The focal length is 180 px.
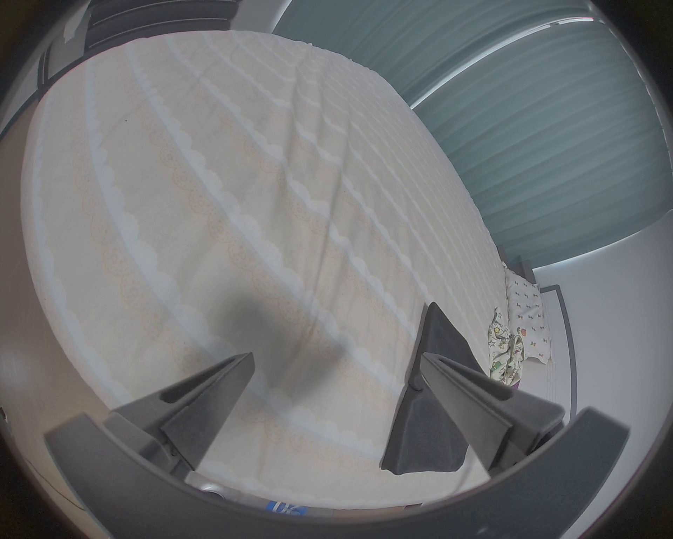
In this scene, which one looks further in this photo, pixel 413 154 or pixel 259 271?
pixel 413 154

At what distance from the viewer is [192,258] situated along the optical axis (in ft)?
0.354

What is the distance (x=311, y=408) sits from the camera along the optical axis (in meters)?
0.126

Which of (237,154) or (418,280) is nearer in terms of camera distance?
(237,154)

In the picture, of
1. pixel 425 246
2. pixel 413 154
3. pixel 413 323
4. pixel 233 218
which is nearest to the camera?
pixel 233 218

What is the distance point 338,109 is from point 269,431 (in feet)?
1.524

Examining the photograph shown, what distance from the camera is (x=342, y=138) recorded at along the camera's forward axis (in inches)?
9.89

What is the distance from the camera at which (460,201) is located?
0.660 metres

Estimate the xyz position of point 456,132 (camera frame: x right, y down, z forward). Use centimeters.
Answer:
(88.8, -100.1, 97.2)

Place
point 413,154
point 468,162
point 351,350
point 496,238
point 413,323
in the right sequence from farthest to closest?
point 496,238 > point 468,162 > point 413,154 > point 413,323 > point 351,350

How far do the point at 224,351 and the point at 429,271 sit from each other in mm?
313

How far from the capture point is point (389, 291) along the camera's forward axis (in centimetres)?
21.9

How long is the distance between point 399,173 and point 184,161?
0.363m

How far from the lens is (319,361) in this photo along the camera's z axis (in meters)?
0.143

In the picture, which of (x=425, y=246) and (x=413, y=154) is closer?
(x=425, y=246)

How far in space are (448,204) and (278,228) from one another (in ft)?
1.884

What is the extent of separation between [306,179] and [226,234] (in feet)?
0.351

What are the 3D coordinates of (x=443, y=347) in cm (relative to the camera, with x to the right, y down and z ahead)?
(16.2, 11.7, 23.5)

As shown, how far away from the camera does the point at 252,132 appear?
6.34 inches

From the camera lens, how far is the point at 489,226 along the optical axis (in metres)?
1.285

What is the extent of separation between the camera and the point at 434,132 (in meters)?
1.060

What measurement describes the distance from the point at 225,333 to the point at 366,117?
48.3 centimetres

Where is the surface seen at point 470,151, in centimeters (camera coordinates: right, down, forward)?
(100.8, -87.8, 100.4)
